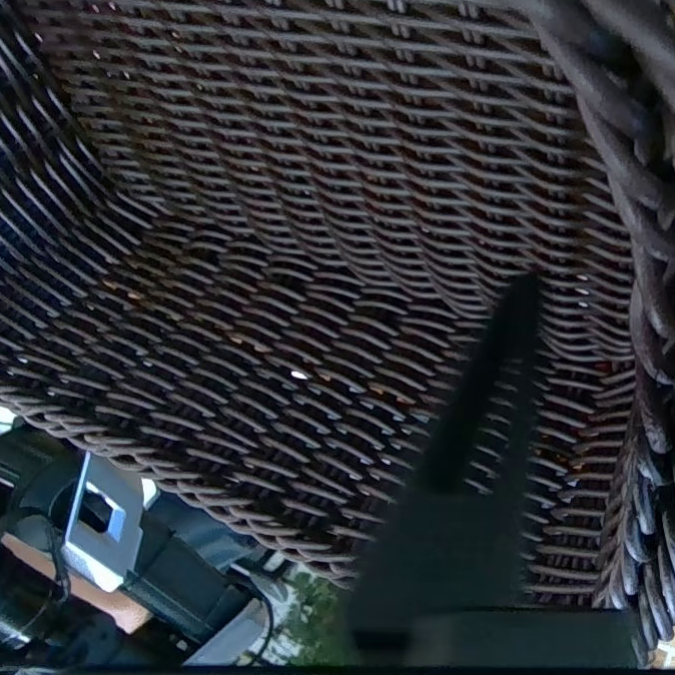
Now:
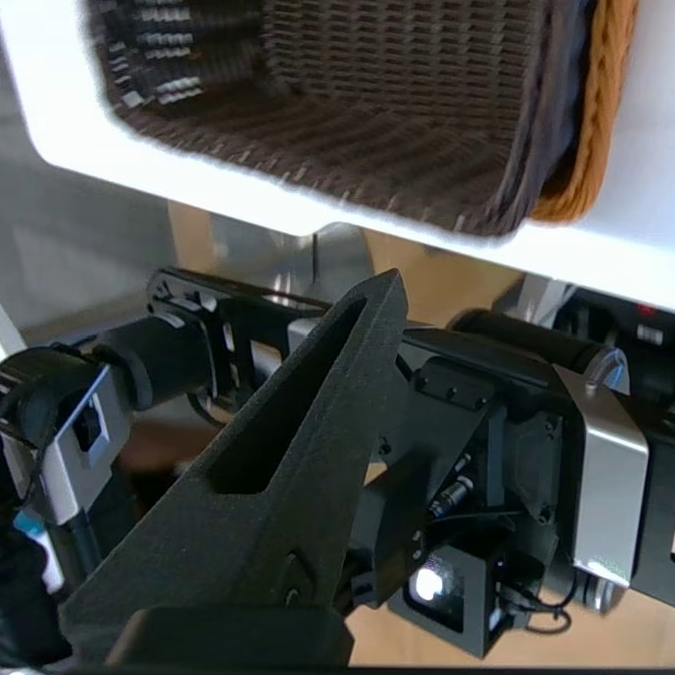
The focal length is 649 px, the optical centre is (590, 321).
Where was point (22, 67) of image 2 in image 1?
out of view
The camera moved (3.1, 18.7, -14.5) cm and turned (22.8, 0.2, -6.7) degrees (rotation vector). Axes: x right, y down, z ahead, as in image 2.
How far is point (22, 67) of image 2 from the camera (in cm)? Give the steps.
Match in image 1: out of view, so can't triangulate
Depth ~ 68.1 cm
